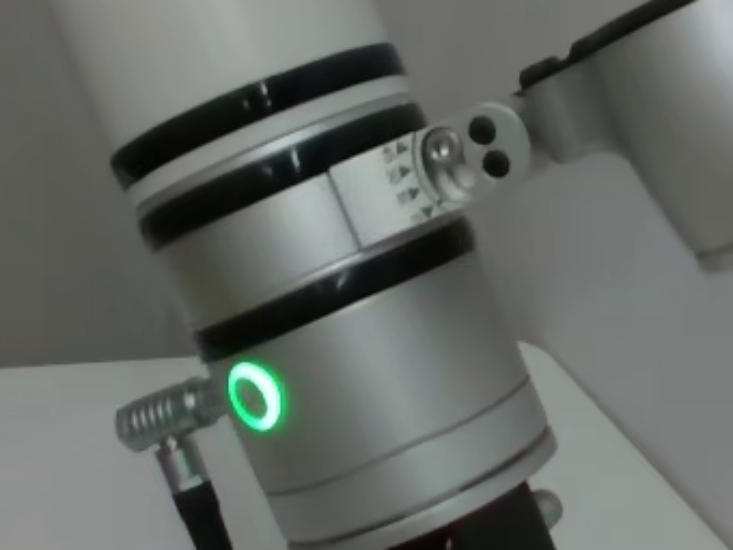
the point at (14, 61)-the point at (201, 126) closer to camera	point at (201, 126)
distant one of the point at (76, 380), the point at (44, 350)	point at (44, 350)
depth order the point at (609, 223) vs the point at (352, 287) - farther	point at (609, 223)
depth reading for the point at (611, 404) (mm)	839
